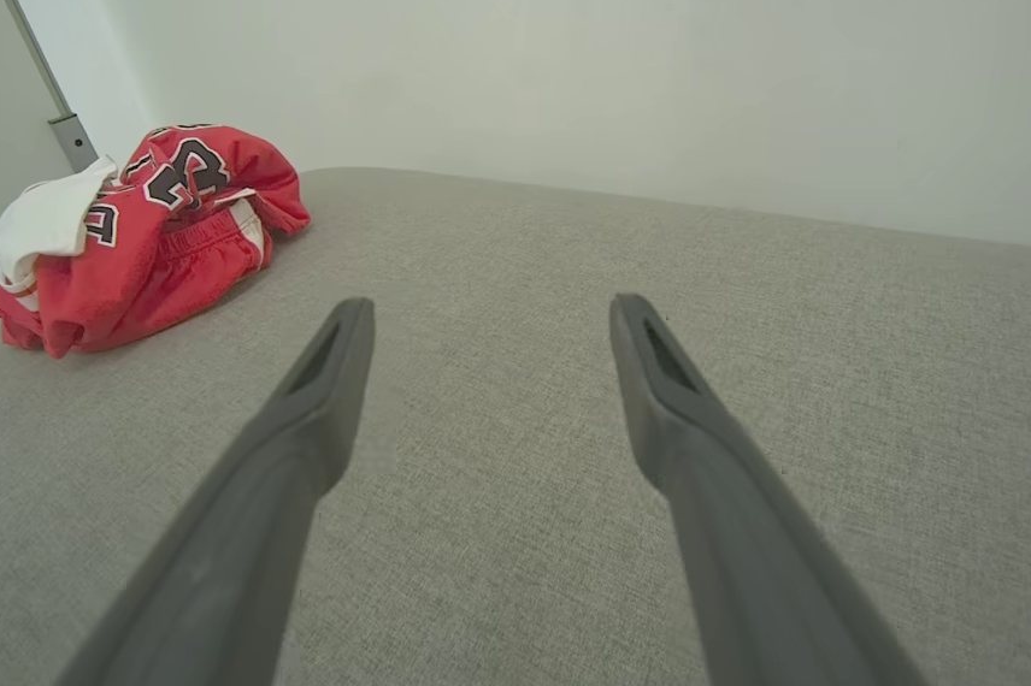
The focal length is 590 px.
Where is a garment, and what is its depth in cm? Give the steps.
Location: (199, 200)
Endpoints: (50, 354), (266, 142)
Size in the image = sqrt((266 - 50)**2 + (354 - 142)**2) = 303 px
True size ~ 19.5 cm
Depth = focal length * true size / size in the image = 590 * 19.5 / 303 = 38.0 cm
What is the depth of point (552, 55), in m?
0.583
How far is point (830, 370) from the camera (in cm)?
23.9
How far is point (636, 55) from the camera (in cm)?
53.8
